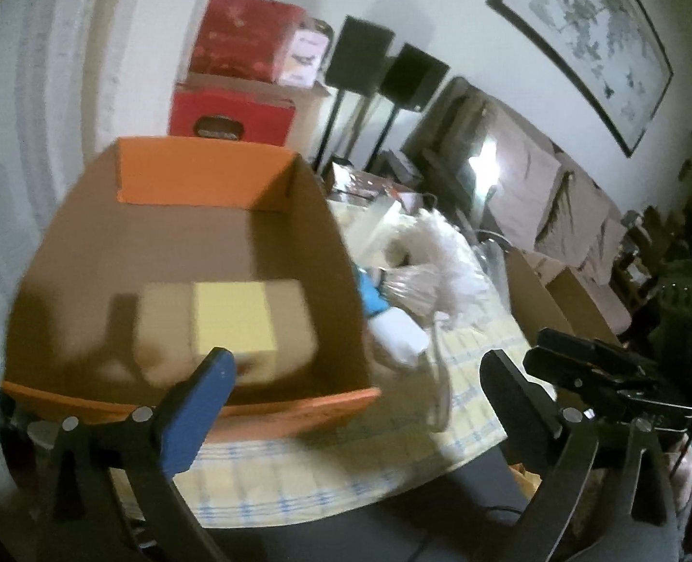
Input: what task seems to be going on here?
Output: packing or unpacking a box
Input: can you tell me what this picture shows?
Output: a gripper is held over a table with a checked cloth, where a big open box with orange edges holds a brown package with a yellow band, next to some plastic bags and clutter, with a sofa, black speakers on stands and red boxes behind.
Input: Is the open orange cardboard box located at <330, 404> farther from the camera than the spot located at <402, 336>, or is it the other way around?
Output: The spot located at <402, 336>.
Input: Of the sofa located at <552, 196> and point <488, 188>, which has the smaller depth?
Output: Point <488, 188>.
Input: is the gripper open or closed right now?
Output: it's open, with its fingers spread wide apart.
